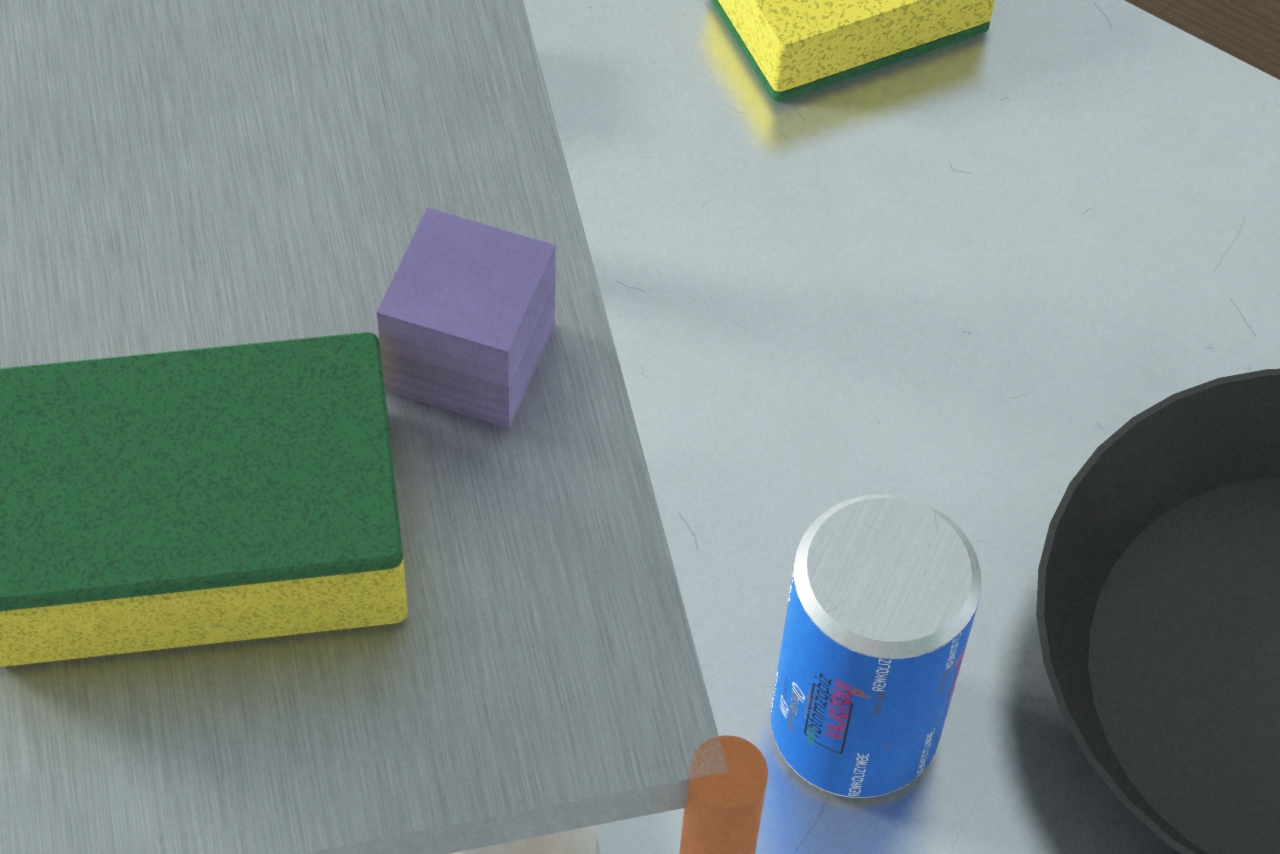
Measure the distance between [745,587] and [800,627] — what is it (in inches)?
5.04

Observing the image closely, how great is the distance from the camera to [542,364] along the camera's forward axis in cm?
72.7

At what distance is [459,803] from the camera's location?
0.656 m

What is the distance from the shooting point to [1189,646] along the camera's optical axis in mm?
1061

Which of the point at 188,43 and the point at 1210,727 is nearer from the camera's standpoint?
the point at 188,43

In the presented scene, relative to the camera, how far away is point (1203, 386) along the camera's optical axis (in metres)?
1.079

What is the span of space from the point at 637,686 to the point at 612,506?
0.053 m

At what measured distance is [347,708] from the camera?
669 millimetres

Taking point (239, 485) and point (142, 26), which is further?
point (142, 26)

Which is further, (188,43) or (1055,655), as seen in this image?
(1055,655)

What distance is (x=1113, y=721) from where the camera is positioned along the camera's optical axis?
104.2cm

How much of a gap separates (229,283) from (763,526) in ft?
1.297

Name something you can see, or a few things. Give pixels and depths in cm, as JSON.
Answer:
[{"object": "can", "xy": [872, 643], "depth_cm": 92.5}]

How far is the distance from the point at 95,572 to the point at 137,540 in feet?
0.042

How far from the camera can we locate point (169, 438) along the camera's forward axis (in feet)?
2.197

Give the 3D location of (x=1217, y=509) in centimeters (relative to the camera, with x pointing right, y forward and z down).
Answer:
(23.6, 109.6, 3.4)

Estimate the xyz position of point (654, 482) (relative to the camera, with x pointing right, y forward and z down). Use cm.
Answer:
(0.6, 109.9, 2.3)

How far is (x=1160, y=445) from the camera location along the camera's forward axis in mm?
1079
